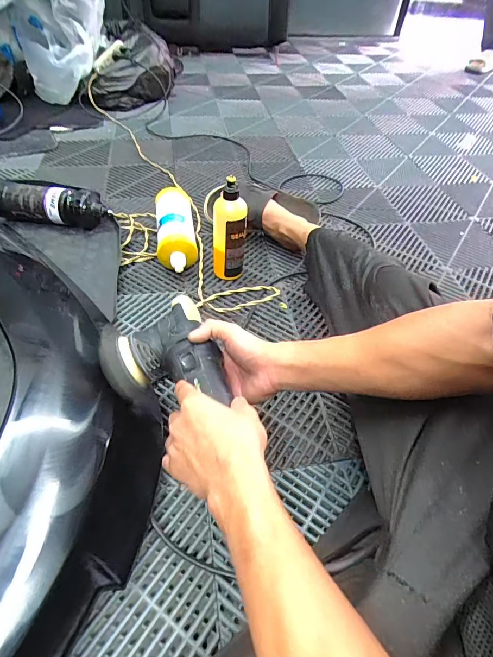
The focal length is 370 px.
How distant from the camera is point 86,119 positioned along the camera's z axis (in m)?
1.307

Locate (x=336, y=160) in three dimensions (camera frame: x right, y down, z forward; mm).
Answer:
(290, -540, 1201)

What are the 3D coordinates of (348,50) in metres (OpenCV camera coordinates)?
(0.561, -1.533, 2.061)

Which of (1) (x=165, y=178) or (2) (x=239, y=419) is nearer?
(2) (x=239, y=419)

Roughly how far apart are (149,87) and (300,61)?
2.966 ft

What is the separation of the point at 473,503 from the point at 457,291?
0.603 metres

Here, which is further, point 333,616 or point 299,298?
point 299,298

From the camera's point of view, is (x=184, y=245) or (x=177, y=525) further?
(x=184, y=245)

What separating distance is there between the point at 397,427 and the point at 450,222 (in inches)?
31.19

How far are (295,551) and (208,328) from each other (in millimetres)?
273

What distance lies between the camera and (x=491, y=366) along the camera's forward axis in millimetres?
340

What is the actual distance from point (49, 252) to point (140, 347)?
0.450 meters

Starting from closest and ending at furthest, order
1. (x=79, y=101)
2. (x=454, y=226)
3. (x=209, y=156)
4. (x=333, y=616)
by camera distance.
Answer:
(x=333, y=616) → (x=454, y=226) → (x=209, y=156) → (x=79, y=101)

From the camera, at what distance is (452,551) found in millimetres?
315

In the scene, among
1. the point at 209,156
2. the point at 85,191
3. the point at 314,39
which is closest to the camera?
the point at 85,191

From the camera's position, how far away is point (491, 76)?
6.046ft

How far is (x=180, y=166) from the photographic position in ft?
3.603

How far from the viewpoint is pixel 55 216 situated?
2.755ft

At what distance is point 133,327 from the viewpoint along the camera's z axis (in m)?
0.699

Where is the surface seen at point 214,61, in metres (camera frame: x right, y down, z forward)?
(-0.156, -1.315, 1.840)

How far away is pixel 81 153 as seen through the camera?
1164 mm

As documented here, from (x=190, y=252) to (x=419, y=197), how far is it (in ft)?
2.307

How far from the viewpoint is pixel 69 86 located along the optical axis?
4.367ft
